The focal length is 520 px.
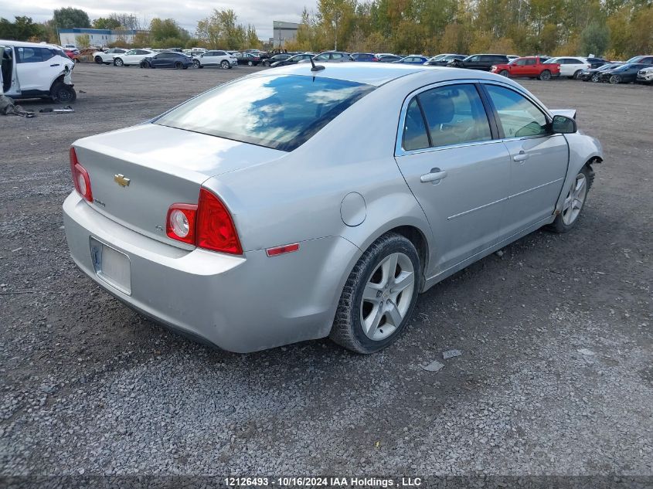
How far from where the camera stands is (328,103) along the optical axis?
3.09m

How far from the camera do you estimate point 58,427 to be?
2461 millimetres

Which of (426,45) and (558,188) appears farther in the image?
(426,45)

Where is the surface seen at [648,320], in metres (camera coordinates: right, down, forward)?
(2.24, 0.53, 3.62)

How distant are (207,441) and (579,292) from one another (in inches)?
119

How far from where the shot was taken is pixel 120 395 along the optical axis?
2703 millimetres

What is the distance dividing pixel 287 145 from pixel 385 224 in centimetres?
68

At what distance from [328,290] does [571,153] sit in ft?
10.6

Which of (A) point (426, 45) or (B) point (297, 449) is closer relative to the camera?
(B) point (297, 449)

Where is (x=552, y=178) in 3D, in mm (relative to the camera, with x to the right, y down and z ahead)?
(1978, -574, 4547)

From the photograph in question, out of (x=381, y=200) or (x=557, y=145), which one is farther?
(x=557, y=145)

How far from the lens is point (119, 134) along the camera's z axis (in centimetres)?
320

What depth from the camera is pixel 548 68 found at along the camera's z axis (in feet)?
116

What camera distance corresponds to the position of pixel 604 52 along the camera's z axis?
53.6 m

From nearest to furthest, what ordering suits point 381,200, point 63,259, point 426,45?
1. point 381,200
2. point 63,259
3. point 426,45

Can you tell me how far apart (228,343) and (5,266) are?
2691mm

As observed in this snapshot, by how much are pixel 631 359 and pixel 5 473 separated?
11.0ft

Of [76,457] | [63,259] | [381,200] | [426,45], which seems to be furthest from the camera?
[426,45]

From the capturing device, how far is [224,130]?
3047 millimetres

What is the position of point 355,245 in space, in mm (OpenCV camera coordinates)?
(153, 4, 2705)

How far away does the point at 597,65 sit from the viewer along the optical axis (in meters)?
37.2

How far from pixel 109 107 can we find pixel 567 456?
15.3m

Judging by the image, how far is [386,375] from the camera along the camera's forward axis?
2945 millimetres
